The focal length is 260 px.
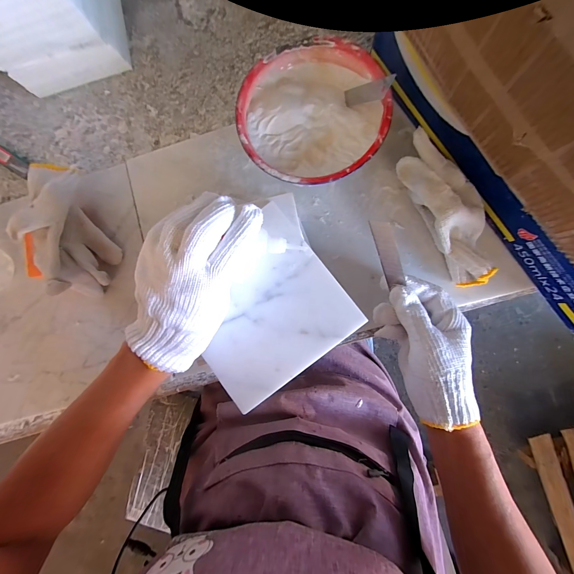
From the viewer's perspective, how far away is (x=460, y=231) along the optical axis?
0.927 feet

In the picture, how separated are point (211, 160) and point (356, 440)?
0.41m

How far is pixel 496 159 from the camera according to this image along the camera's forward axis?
0.24 metres

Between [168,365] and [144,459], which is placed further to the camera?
[144,459]

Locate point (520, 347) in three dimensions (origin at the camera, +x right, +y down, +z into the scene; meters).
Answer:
(0.872, 0.228, 0.988)

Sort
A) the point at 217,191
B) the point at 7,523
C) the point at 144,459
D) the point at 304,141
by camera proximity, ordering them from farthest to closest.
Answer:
the point at 144,459 → the point at 217,191 → the point at 304,141 → the point at 7,523

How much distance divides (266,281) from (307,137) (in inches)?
7.12

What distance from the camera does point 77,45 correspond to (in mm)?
347

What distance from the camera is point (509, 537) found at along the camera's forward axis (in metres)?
0.22

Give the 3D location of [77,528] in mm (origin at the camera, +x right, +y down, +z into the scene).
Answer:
(-896, 1036, 1130)

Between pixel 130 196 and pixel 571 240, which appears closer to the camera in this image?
pixel 571 240

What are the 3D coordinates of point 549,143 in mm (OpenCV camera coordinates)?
(193, -106, 194)

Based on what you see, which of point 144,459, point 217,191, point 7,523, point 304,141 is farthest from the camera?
point 144,459

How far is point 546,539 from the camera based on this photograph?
2.876 ft

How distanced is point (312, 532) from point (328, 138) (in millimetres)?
381

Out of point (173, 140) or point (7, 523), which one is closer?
point (7, 523)

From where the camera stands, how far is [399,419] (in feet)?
1.23

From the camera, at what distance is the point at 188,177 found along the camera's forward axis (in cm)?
35.2

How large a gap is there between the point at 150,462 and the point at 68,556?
46.86 inches

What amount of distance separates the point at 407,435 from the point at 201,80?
57.6 cm

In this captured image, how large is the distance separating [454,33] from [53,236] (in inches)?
17.11

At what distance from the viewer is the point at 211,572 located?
0.17 metres

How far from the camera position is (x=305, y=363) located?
0.26 meters
